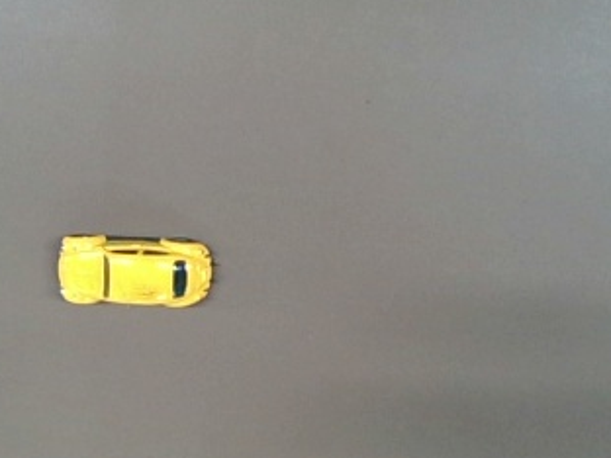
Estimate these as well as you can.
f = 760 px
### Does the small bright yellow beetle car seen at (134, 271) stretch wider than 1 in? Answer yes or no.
Yes

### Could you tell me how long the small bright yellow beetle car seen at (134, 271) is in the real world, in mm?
104

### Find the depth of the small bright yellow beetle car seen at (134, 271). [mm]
513

